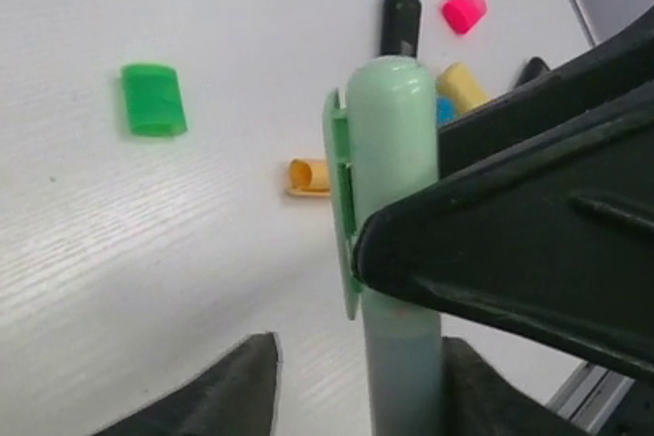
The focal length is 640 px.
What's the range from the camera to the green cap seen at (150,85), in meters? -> 0.291
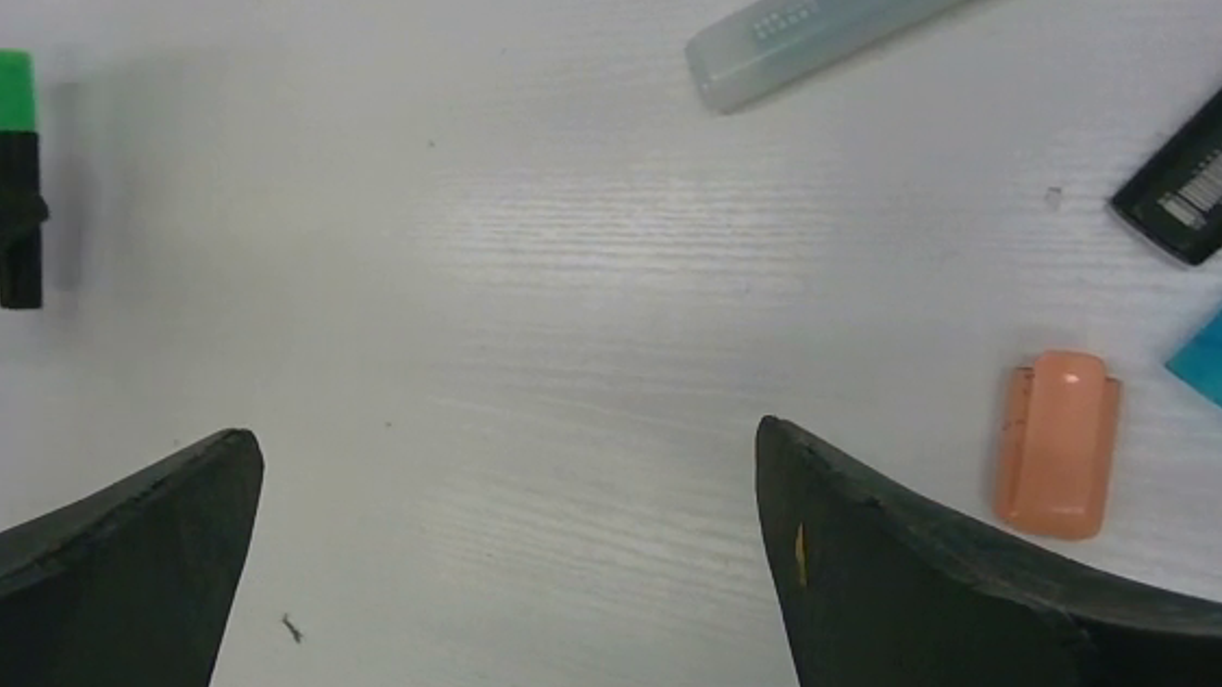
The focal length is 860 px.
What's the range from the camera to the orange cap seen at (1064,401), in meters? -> 0.197
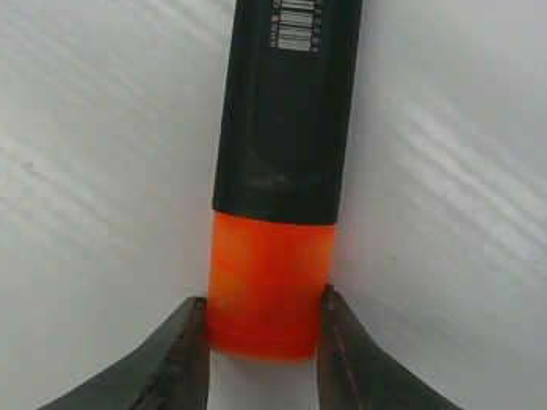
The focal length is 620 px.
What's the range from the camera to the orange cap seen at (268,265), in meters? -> 0.133
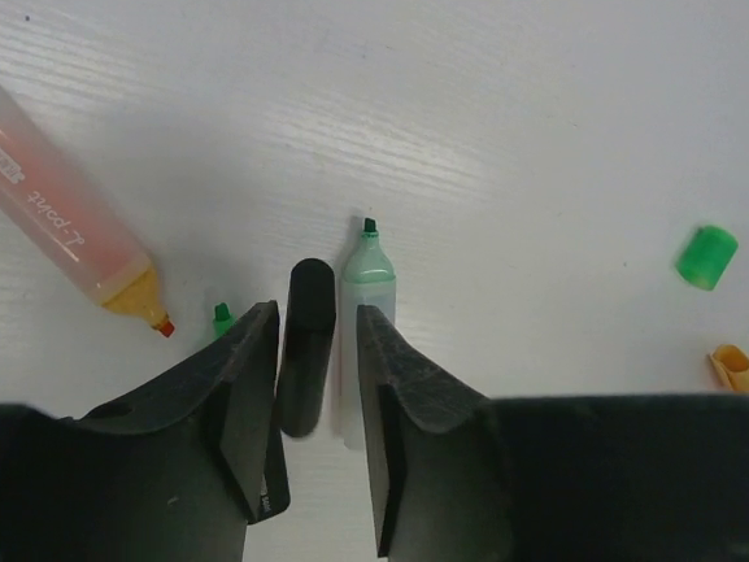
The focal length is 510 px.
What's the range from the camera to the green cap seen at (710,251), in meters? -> 0.287
